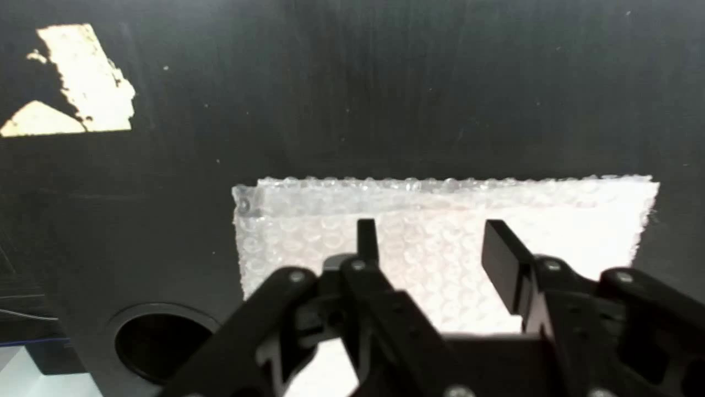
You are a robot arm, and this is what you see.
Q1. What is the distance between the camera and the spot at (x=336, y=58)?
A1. 18.8 cm

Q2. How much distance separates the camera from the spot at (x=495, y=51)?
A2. 19.0 cm

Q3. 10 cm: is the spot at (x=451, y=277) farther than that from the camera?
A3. yes

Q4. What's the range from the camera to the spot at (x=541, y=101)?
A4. 20.1 cm

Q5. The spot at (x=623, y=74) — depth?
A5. 19.6 cm

